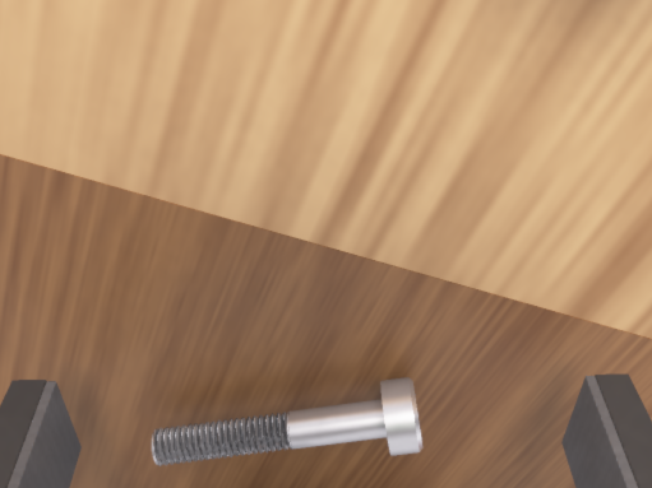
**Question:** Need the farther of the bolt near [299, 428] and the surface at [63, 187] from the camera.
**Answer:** The more distant is the bolt near [299, 428].

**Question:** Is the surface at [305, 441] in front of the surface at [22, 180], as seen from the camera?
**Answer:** nope

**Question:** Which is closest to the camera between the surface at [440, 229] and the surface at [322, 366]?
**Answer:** The surface at [440, 229].

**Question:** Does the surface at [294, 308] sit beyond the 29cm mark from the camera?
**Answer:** nope

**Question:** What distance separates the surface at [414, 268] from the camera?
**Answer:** 12.9cm, roughly.

